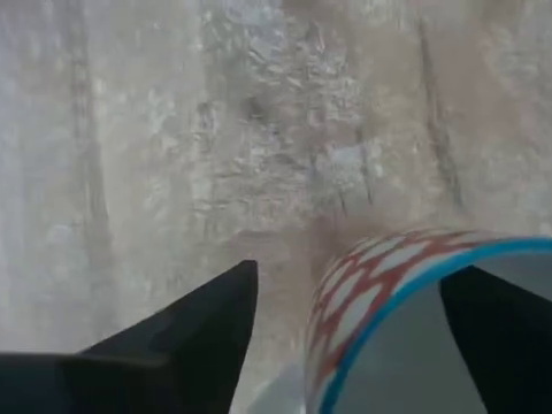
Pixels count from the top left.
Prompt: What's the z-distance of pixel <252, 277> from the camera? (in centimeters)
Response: That's 10.1 centimeters.

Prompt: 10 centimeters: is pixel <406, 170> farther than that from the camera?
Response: yes

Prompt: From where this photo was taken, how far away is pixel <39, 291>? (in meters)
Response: I'd say 0.168 meters.

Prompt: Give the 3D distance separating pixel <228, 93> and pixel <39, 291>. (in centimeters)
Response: Around 11.7 centimeters, point to point.

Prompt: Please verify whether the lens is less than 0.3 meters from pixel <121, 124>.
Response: yes

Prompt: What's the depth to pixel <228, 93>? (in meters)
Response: 0.167 meters.

